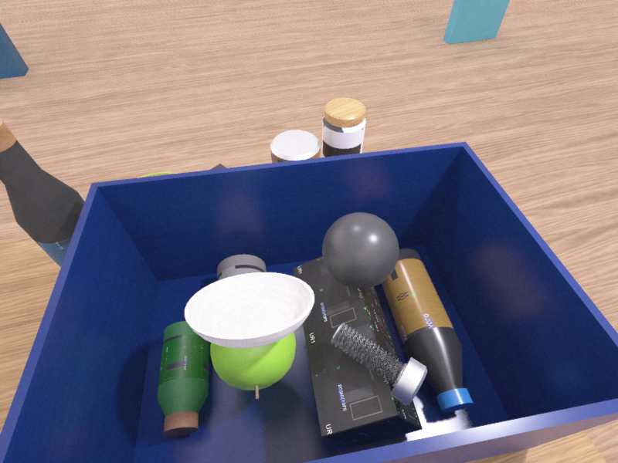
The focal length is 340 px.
**how far apart the box located at (342, 379) and the bottle located at (426, 329)
(Unit: cm) Round it. Reply in plain English.**
My estimate is 12 cm.

**Where along the depth axis is the bottle located at (426, 329), counting from the camera in cm? Round it. Reply in plain English.**
35 cm or so.

**Pixel (181, 406) and the ball located at (360, 250): which of them is farther from the lens? Reply in plain English.**
Pixel (181, 406) is more distant.

**Pick the farther one: pixel (388, 288) or the box located at (342, 379). Reply in plain English.**
Pixel (388, 288), it's more distant.

**Could you work out the distance between pixel (92, 171) and the ball located at (360, 250) in cm? Round it. Reply in plain English.**
It's about 184 cm.

**For this image, determine the depth of pixel (174, 201). (Unit: cm) Round it. Reply in plain English.**
Roughly 35 cm.

